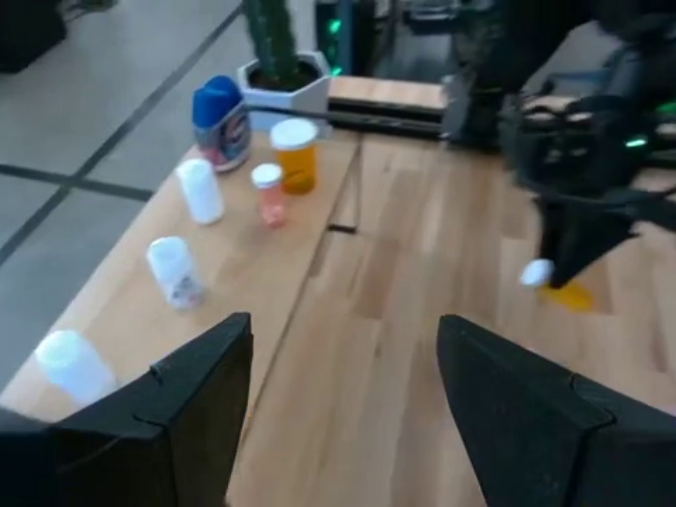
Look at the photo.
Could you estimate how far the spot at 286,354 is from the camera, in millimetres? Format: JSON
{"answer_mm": 525}
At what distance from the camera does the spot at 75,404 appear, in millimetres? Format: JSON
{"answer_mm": 335}
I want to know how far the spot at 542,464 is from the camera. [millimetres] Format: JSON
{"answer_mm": 68}
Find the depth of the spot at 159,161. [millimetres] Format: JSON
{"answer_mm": 2102}
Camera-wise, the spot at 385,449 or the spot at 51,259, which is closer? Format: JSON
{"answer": "spot at 385,449"}
